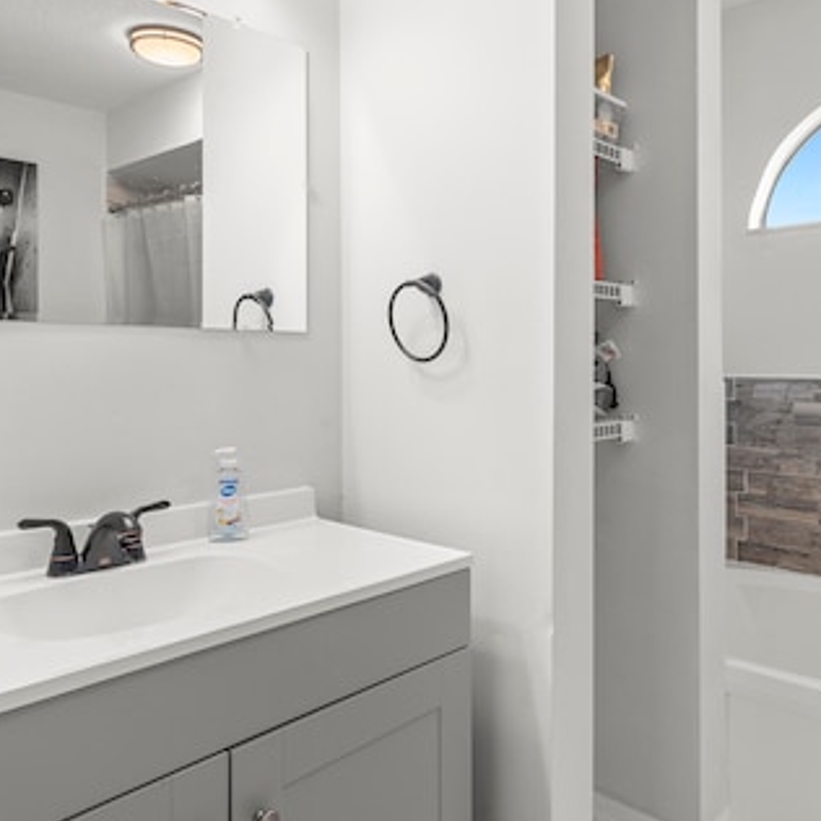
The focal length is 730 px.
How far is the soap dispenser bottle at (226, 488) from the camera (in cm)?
144.9
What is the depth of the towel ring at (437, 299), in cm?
151.0
